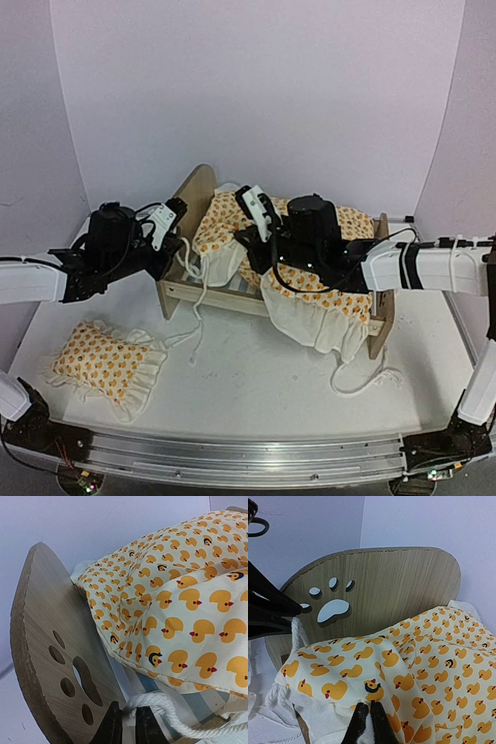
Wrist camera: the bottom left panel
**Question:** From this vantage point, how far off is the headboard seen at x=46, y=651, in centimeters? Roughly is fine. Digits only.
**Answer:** 11

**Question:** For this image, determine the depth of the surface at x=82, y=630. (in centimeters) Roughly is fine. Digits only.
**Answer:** 24

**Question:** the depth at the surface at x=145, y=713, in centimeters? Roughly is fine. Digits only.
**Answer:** 8

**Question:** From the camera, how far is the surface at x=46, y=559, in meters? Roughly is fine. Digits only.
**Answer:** 0.22

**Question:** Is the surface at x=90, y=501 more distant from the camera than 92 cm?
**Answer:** No.

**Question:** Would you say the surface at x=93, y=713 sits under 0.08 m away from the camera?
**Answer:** No.

